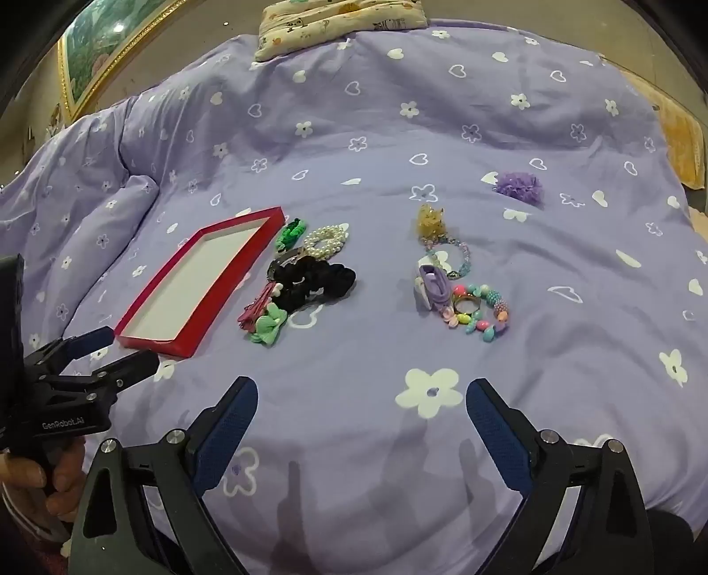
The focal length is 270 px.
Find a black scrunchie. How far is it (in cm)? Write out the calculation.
Position in the image: (305, 276)
Endpoints: (280, 290), (348, 268)
Apparent size = sqrt((348 - 280)^2 + (290 - 268)^2) = 71 px
Actual size: about 7.0 cm
Distance = focal length * actual size / apparent size = 270 * 7.0 / 71 = 26.6 cm
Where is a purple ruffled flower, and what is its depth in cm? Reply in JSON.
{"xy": [522, 186], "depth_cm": 32.9}
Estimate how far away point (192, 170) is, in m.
0.603
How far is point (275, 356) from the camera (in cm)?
20.6
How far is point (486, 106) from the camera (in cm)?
41.5
